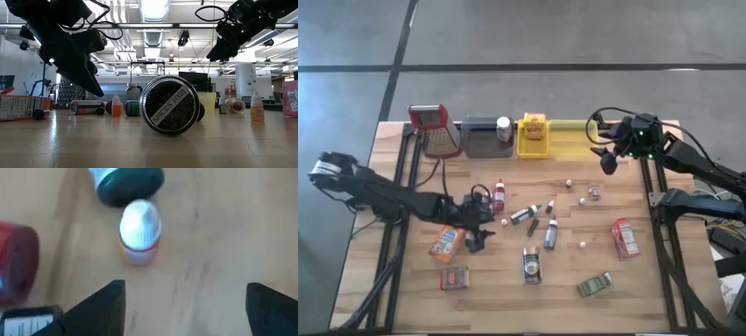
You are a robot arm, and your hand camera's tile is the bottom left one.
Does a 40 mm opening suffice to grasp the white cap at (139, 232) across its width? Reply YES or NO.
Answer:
YES
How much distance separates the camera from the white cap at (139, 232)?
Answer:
123 mm
